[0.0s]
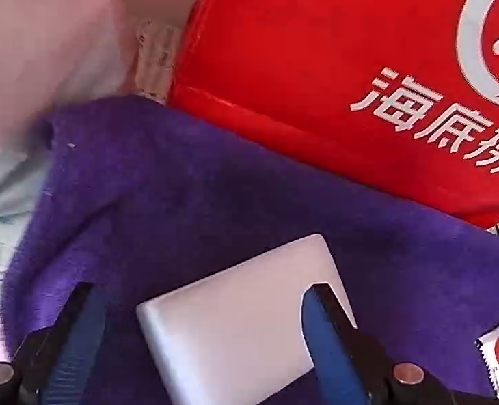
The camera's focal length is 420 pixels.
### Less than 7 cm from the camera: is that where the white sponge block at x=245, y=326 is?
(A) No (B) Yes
A

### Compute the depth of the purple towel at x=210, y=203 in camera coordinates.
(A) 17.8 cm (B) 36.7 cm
A

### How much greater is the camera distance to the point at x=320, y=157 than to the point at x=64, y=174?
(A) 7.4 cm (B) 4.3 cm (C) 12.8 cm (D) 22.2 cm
A

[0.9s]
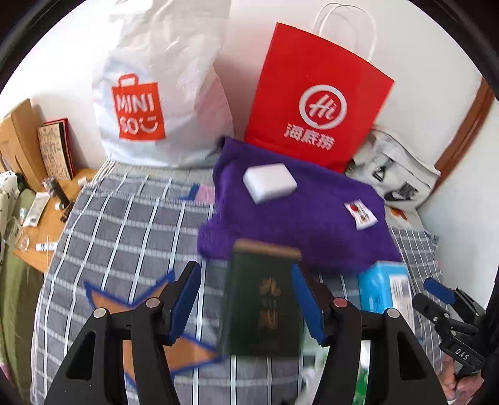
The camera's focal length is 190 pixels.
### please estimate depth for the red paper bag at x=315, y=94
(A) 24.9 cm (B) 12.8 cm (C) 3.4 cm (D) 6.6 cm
A

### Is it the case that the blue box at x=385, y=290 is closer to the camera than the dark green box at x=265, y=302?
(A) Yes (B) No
B

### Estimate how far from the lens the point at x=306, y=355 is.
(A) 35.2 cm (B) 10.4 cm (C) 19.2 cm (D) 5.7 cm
C

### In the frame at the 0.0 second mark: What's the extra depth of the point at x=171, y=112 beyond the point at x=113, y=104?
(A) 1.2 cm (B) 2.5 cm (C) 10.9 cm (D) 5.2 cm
B

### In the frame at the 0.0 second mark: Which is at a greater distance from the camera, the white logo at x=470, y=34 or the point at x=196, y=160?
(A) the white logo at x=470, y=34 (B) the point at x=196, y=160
B

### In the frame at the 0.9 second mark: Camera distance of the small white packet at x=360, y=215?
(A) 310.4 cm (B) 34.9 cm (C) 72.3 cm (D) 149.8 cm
B

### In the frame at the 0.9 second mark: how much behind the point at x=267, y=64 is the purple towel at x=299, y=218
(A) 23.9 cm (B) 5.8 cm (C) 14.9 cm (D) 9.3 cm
D

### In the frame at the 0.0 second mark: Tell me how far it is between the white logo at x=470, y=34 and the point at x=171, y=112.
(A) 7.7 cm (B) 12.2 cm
B

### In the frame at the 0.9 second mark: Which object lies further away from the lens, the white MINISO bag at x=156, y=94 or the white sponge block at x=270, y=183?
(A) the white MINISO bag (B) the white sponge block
B

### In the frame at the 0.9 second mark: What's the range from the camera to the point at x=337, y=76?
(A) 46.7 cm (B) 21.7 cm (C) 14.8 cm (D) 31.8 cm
B

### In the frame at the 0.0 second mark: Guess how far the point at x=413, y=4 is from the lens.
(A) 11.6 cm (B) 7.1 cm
A

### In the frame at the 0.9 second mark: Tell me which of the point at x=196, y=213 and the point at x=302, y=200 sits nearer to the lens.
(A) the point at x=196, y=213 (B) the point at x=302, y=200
A

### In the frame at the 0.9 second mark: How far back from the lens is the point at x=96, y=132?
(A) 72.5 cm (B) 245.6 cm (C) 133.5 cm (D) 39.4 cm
D

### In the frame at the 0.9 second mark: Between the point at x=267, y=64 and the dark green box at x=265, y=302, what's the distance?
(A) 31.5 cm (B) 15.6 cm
A

